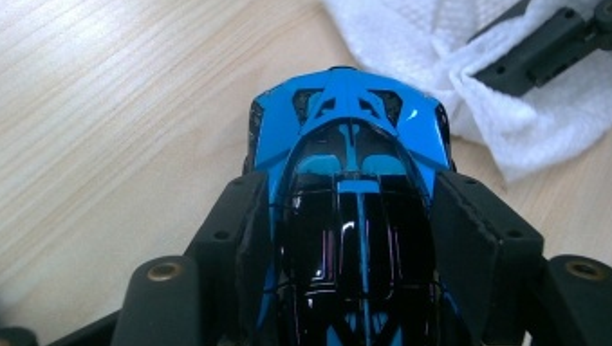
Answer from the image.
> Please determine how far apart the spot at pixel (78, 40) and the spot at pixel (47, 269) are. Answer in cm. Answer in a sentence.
The distance of the spot at pixel (78, 40) from the spot at pixel (47, 269) is about 10.8 centimetres.
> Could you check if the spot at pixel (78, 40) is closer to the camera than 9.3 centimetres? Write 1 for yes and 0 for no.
0
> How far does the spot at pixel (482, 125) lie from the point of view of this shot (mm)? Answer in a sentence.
Relative to the camera, the spot at pixel (482, 125) sits at a depth of 140 millimetres.
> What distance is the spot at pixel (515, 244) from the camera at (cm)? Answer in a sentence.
The estimated depth of the spot at pixel (515, 244) from the camera is 6.3 centimetres.
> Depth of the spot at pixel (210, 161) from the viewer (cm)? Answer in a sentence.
In camera coordinates, the spot at pixel (210, 161) has a depth of 15.0 centimetres.
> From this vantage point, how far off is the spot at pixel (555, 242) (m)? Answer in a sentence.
The spot at pixel (555, 242) appears at a camera distance of 0.133 metres.
